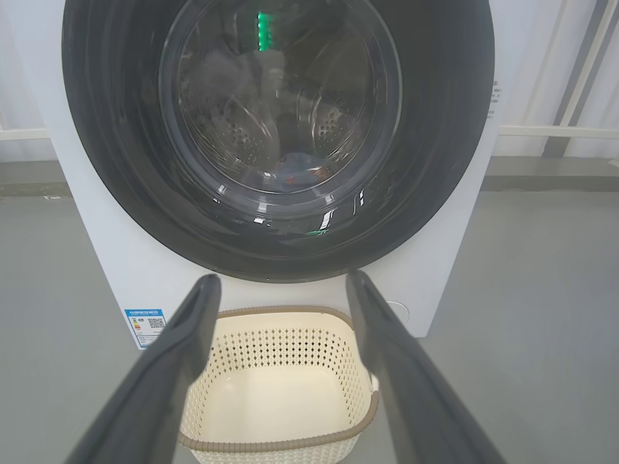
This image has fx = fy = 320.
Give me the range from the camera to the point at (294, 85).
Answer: 38.8 centimeters.
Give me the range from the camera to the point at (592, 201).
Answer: 123.8 centimeters.
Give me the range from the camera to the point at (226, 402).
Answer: 53.3 centimeters.
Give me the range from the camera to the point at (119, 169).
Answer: 35.8 centimeters.
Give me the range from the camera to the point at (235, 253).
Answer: 43.7 centimeters.
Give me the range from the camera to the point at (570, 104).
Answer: 126.4 centimeters.
